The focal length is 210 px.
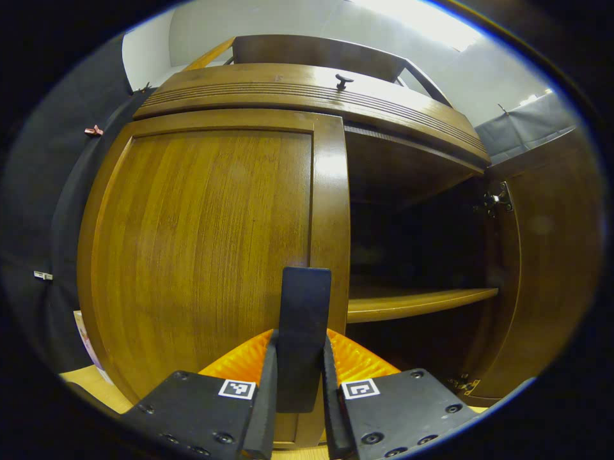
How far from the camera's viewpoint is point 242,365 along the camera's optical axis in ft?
0.27

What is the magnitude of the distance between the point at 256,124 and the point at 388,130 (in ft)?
0.51

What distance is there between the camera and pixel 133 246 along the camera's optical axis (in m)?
0.13

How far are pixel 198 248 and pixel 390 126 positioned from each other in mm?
252

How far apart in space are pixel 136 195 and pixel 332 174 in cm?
18.7

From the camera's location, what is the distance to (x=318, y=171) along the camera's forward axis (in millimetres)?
169

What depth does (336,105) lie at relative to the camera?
19.1 centimetres

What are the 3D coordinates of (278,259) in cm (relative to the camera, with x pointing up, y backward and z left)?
(-2.5, -15.4, 2.2)

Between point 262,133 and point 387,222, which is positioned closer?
point 262,133

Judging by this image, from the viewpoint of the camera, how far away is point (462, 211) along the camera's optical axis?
307mm

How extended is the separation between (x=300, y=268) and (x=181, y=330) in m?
0.12

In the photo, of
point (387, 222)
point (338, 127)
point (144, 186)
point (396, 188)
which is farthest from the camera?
point (387, 222)

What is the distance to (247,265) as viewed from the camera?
0.15m

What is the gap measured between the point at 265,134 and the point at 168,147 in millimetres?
101

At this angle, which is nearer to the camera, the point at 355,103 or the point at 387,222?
the point at 355,103

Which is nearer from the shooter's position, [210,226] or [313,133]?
[210,226]

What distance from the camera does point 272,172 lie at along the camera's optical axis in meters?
0.17

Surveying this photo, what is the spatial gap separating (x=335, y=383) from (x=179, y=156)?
22.8cm

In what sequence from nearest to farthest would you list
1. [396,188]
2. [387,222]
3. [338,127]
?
1. [338,127]
2. [396,188]
3. [387,222]

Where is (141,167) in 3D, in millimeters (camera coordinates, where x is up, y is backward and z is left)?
(75, -148, 168)

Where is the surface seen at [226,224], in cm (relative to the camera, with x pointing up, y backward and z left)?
(0.5, -15.3, 6.3)

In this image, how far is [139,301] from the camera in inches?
4.88

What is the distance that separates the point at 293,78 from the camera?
201 millimetres
